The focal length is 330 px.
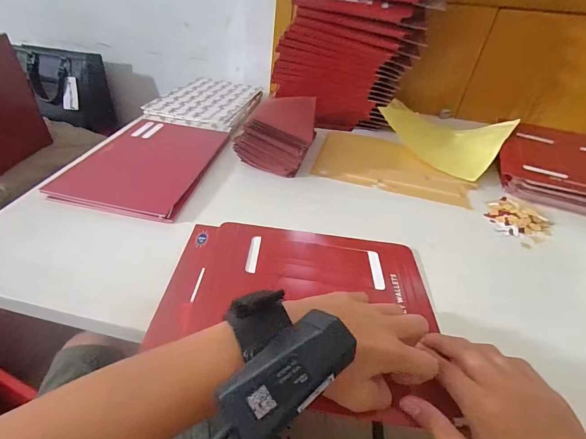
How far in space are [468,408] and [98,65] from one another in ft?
3.460

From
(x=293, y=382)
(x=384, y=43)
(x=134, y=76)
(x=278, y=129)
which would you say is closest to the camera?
(x=293, y=382)

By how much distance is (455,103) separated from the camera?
2.812 ft

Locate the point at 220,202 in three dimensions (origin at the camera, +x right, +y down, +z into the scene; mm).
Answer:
(-100, -23, 441)

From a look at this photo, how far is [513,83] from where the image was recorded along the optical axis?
0.804 meters

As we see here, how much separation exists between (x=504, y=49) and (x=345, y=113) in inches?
15.34

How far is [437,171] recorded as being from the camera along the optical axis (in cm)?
56.5

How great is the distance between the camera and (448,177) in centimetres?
55.8

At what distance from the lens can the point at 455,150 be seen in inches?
24.13

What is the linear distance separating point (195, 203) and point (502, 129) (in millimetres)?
581

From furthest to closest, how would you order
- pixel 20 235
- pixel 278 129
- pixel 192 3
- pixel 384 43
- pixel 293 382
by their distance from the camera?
pixel 192 3, pixel 384 43, pixel 278 129, pixel 20 235, pixel 293 382

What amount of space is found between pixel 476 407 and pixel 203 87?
0.774 meters

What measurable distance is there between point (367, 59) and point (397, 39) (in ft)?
0.186

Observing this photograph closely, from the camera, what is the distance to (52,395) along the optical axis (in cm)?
16.5

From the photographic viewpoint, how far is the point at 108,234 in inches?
14.99

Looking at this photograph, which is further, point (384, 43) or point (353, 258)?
point (384, 43)

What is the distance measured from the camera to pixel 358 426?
2.243ft

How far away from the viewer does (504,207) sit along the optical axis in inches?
20.05

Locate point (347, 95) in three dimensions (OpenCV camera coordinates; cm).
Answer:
(10.4, -24.4, 66.5)

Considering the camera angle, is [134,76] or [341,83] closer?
[341,83]

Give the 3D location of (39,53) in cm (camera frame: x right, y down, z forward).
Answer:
(-68.9, -45.2, 83.7)

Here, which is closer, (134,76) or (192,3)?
(192,3)

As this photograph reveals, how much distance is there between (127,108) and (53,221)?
69.4 cm
